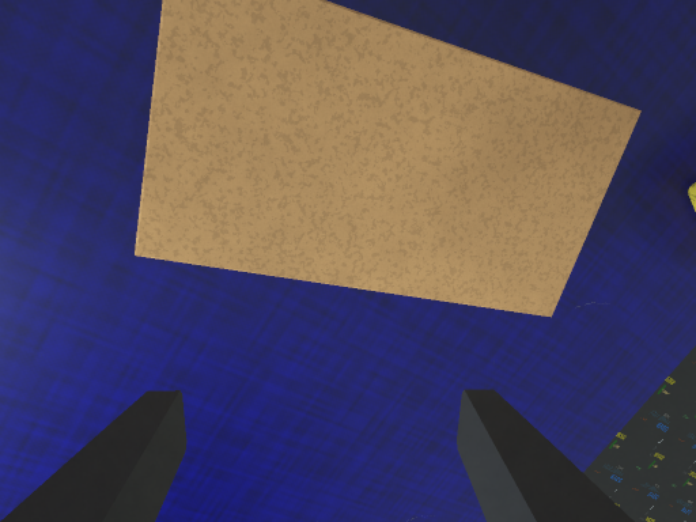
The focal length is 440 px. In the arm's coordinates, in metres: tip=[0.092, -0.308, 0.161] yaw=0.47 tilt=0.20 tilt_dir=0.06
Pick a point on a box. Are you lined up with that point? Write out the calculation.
Box: pixel (367, 157)
Spot straight below the gripper: (280, 249)
Error right in the picture ≈ 0.027 m
Error up in the picture ≈ 0.049 m
Picture right, in the arm's axes = (cos(yaw), sin(yaw)) = (cos(0.47), sin(0.47)) = (0.892, 0.453)
Picture up, in the arm's axes = (-sin(yaw), cos(yaw)) = (-0.453, 0.892)
Move = error right × picture right + error up × picture up = 0.027 × (0.892, 0.453) + 0.049 × (-0.453, 0.892) = (0.002, 0.056) m
Goal = tip + move = (0.092, -0.308) + (0.002, 0.056) = (0.094, -0.252) m
Length of the move = √(0.002² + 0.056²) = 0.056 m
Lined up (within 0.02 m)? 0.056 ≥ 0.02, so no
